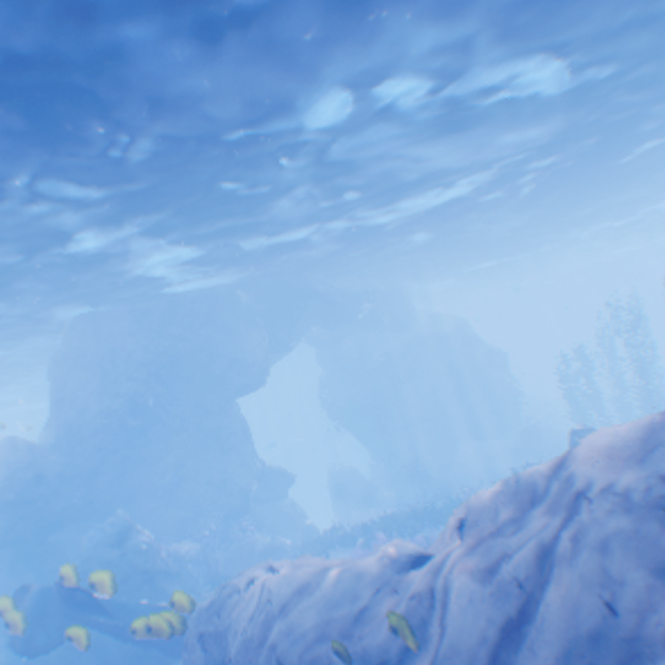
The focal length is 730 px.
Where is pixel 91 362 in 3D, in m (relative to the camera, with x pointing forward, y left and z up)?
(27.37, 9.52, -1.20)

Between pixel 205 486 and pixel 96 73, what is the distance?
20.6 meters

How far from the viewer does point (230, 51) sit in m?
12.2

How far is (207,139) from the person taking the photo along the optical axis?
1536 centimetres

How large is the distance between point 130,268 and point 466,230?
16445mm

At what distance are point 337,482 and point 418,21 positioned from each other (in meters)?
31.5

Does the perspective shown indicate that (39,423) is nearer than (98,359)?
No

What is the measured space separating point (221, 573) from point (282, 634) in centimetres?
1499

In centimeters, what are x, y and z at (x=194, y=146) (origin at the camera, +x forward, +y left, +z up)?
(1548, 303, 387)

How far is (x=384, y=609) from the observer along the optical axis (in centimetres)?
973

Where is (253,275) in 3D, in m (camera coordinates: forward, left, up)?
(30.34, 3.50, 2.25)

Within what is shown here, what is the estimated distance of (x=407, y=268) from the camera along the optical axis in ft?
132

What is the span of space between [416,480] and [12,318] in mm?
25014

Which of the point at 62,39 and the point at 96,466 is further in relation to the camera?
the point at 96,466

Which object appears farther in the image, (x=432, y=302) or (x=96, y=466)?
(x=432, y=302)

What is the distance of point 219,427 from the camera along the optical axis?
30.6m

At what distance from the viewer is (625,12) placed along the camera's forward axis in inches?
625

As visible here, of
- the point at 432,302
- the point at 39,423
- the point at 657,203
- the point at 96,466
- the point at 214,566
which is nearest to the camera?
the point at 214,566

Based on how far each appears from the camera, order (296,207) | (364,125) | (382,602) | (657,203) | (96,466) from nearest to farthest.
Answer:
(382,602)
(364,125)
(296,207)
(96,466)
(657,203)

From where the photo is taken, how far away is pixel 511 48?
51.9 feet

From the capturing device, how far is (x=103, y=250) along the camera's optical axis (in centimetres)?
2068

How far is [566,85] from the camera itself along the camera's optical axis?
19.0 metres

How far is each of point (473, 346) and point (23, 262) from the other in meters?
27.5
